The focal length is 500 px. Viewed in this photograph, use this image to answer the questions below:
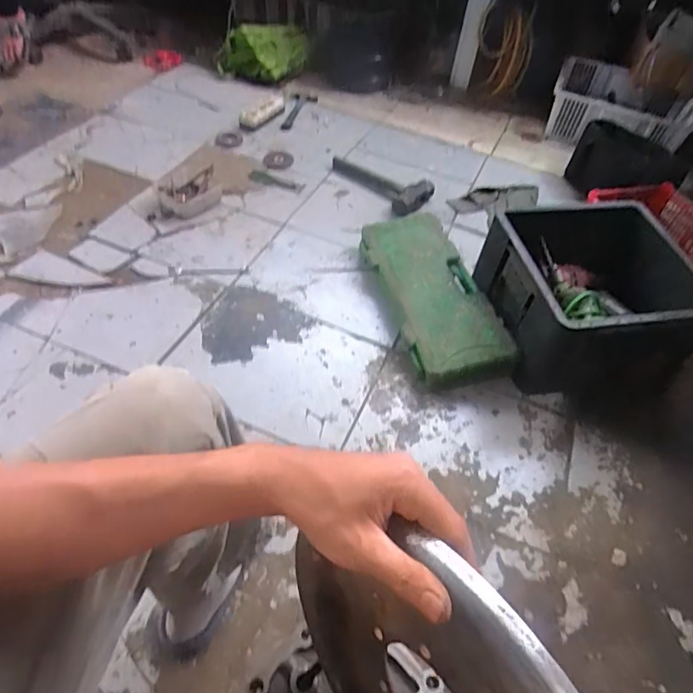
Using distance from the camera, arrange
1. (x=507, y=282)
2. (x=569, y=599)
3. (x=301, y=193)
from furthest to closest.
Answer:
(x=301, y=193) → (x=507, y=282) → (x=569, y=599)

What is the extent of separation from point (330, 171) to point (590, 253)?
2.673ft

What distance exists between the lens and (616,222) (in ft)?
3.482

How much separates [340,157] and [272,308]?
27.12 inches

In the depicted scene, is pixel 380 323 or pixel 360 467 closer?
pixel 360 467

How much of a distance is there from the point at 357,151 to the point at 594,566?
128.6 centimetres

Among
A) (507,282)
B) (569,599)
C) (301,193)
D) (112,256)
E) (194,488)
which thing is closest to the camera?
(194,488)

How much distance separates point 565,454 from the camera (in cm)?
94.3

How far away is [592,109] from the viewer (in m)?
1.618

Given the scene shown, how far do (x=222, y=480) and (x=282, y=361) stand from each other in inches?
29.42

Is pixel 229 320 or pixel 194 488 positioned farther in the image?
pixel 229 320

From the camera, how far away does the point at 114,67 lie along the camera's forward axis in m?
1.673

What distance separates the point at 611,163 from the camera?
1.542 m

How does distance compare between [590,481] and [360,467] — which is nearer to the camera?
[360,467]

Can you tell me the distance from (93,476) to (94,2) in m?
1.855

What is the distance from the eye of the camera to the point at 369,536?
26.8 centimetres

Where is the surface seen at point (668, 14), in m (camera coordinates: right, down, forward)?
(0.998, -1.029, 1.522)

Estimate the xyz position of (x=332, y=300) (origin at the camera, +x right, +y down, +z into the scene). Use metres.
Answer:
(-0.032, -0.108, 1.165)

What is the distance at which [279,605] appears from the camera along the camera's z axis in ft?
2.412

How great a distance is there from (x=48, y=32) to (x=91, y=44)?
0.204 meters

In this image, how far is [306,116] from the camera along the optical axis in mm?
1695

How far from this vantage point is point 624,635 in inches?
29.61

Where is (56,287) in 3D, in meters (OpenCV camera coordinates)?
(-0.636, -0.129, 1.102)
